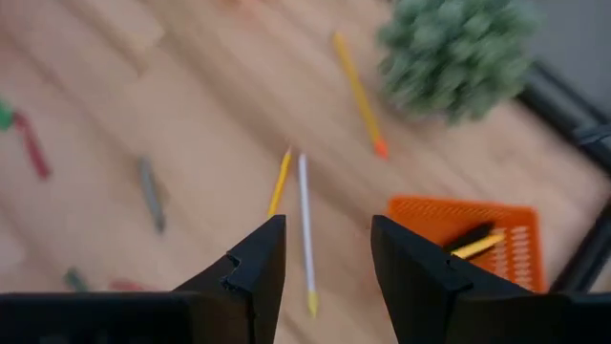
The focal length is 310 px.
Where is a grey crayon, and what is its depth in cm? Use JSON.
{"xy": [147, 176], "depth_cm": 34.1}
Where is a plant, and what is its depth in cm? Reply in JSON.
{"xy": [454, 63], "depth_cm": 26.7}
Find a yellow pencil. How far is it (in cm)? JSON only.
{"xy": [350, 72], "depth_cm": 38.8}
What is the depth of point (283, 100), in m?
0.375
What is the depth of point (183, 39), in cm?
38.6
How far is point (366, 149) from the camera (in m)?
0.368
